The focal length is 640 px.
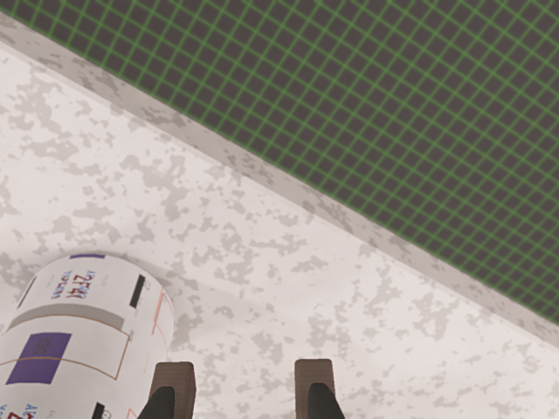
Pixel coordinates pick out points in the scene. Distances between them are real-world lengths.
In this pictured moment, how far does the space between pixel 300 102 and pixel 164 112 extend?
0.845 metres

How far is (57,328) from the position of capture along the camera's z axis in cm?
25.9

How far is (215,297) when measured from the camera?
1.060ft

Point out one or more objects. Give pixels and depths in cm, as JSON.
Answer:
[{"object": "can", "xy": [77, 345], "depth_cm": 25.3}]

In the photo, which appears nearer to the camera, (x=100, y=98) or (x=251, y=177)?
(x=100, y=98)

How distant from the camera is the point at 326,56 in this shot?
1.079m

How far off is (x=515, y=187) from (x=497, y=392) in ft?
3.016

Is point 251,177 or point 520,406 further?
point 520,406

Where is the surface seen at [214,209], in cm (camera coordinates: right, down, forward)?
(-3.0, 0.0, 29.7)

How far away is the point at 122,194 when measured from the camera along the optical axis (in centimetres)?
29.3

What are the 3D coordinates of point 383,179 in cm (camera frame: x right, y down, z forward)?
(19.6, -5.7, 119.8)

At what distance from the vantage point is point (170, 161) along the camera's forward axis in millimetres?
284

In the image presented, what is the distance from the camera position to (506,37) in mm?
1059

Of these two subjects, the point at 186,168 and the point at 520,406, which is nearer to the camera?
the point at 186,168

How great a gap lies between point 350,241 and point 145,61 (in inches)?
34.12

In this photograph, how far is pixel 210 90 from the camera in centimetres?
111.2

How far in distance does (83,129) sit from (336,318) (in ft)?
0.506

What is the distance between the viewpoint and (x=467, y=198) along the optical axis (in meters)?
1.217
